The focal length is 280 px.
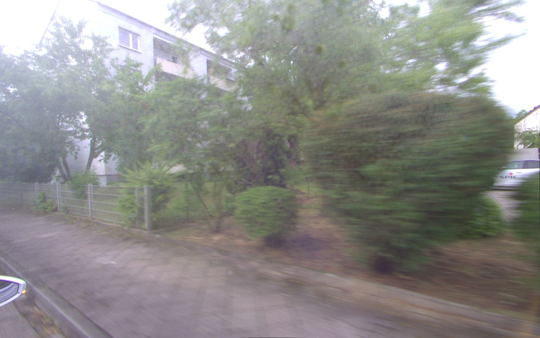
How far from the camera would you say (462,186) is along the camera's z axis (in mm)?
2278

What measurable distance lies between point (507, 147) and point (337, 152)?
1366 mm

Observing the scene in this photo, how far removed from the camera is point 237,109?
14.3 feet

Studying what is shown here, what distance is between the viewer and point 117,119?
1045 cm

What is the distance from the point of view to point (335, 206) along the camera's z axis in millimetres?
2945

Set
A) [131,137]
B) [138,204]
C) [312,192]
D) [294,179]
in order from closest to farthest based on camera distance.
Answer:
[138,204] → [294,179] → [131,137] → [312,192]

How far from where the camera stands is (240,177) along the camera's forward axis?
937cm

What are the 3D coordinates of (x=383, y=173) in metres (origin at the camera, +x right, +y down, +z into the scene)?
(1.02, 0.00, 2.51)

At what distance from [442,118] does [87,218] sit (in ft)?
27.6

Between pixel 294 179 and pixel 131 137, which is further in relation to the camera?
pixel 131 137

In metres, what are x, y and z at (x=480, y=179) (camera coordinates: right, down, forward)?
(1.76, 0.05, 2.32)

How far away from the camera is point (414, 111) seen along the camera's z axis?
99.1 inches

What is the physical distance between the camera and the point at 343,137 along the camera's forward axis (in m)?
2.78

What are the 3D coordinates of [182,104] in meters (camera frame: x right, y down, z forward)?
(-1.38, -1.06, 4.35)

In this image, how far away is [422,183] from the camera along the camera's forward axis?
2.38 metres

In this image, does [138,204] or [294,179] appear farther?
[294,179]

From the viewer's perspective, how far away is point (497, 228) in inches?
189

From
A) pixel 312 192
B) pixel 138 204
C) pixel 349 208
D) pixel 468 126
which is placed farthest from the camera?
pixel 312 192

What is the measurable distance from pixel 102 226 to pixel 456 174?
7.30 m

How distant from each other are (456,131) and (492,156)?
0.37 m

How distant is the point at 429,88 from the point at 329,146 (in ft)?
4.74

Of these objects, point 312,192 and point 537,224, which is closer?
point 537,224

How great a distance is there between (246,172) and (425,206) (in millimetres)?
6005
